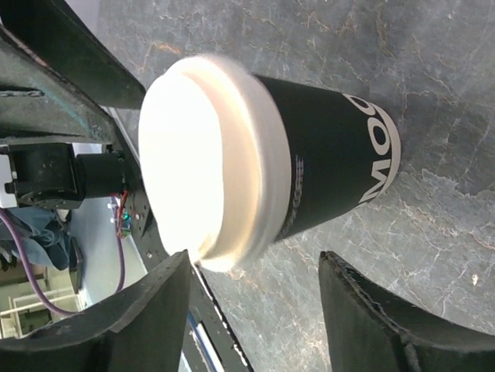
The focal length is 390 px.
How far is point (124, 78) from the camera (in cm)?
21.8
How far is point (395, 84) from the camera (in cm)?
20.9
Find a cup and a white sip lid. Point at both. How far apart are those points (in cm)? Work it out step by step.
Cup: at (271, 152), depth ≈ 13.8 cm
White sip lid: at (214, 144), depth ≈ 13.4 cm
Difference across the image ≈ 2.0 cm
Depth difference = 13.8 − 13.4 = 0.4 cm
Distance = √(difference across the image² + depth difference²) = √(2.0² + 0.4²) = 2.0 cm
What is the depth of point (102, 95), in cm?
22.3
